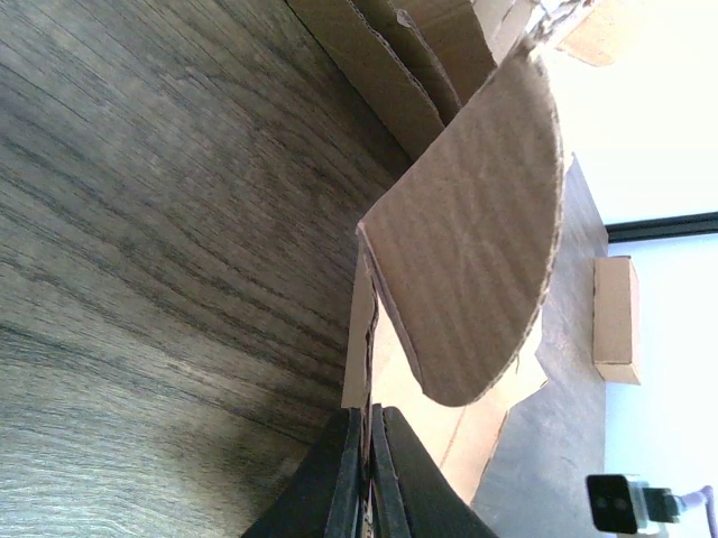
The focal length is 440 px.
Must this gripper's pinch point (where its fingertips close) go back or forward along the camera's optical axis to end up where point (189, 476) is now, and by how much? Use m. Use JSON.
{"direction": "forward", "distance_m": 0.058}

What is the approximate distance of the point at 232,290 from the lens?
0.571 ft

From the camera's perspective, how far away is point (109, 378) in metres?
0.136

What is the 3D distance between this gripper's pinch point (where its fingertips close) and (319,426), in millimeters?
119

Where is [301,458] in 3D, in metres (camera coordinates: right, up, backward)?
(-0.028, -0.083, -0.195)

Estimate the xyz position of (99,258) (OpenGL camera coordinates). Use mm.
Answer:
(-82, 5, -136)

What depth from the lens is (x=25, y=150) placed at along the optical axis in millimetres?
123

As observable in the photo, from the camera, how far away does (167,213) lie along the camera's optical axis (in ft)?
0.509

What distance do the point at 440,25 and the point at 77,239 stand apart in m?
0.170

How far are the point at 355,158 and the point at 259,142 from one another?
0.066 meters

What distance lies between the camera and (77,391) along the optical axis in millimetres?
128

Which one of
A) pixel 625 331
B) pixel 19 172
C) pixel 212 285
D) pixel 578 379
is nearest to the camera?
pixel 19 172

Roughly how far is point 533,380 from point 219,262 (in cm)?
36.4

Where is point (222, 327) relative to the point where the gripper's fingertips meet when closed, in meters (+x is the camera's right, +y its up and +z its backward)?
(-0.055, 0.014, -0.074)

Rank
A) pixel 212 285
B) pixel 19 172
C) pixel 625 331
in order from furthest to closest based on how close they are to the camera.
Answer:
pixel 625 331
pixel 212 285
pixel 19 172

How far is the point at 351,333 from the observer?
227mm

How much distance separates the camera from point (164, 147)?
0.512 ft

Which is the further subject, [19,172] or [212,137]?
[212,137]

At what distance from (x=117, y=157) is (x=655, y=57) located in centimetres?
66.0

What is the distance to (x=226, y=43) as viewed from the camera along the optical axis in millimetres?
180

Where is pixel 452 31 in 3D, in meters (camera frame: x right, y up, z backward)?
(0.040, 0.109, -0.198)

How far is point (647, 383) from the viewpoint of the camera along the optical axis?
29.06 inches

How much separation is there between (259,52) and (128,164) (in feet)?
0.280

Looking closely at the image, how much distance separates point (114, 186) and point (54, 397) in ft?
0.218

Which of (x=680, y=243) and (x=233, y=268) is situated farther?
(x=680, y=243)

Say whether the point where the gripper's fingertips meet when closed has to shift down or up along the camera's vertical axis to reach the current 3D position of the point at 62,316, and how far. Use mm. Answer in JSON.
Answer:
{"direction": "up", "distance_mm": 22}
